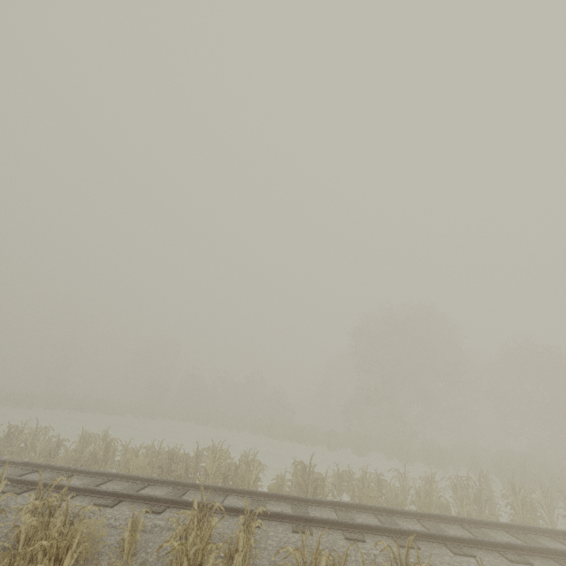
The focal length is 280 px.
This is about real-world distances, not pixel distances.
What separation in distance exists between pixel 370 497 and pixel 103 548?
322 inches

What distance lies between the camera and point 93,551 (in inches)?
216

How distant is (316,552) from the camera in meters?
4.56

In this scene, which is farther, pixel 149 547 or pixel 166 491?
pixel 166 491

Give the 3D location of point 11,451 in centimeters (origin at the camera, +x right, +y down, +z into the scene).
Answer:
(-1251, 775, 1302)

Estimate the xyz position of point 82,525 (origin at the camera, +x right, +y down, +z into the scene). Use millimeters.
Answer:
(-3741, 4534, 5285)

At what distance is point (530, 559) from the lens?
659 cm

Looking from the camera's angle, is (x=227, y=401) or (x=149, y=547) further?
(x=227, y=401)

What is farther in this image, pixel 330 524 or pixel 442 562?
pixel 330 524

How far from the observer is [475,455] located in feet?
63.5

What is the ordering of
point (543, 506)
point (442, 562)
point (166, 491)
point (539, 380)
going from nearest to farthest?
point (442, 562) → point (166, 491) → point (543, 506) → point (539, 380)

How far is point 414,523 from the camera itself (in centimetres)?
799

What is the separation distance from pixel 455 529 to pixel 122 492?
29.9 ft

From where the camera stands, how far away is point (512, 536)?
785 cm

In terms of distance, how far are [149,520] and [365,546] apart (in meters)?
4.99

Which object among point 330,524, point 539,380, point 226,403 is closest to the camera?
point 330,524

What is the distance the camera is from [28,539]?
520cm

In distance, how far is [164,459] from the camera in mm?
11945

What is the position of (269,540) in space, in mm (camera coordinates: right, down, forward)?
(-304, 5711, 6270)
